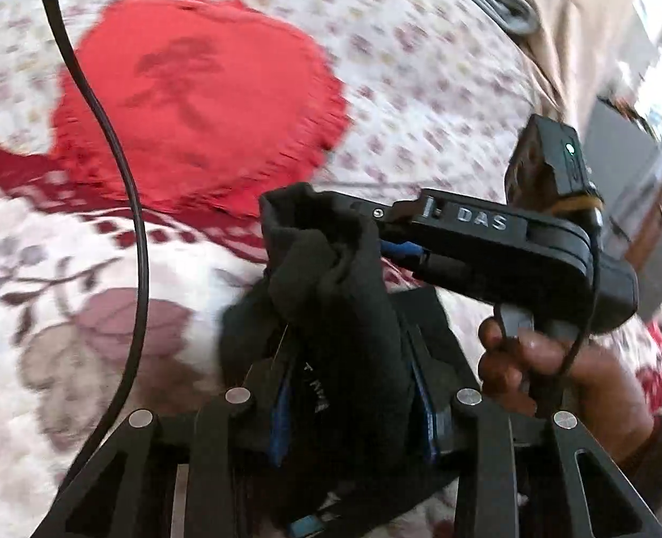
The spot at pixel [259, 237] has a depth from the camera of 366 millimeters.
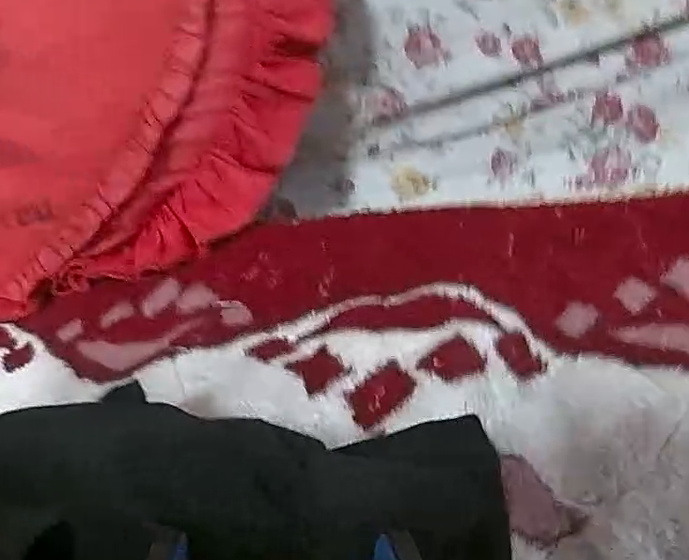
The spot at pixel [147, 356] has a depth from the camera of 264 millimeters.
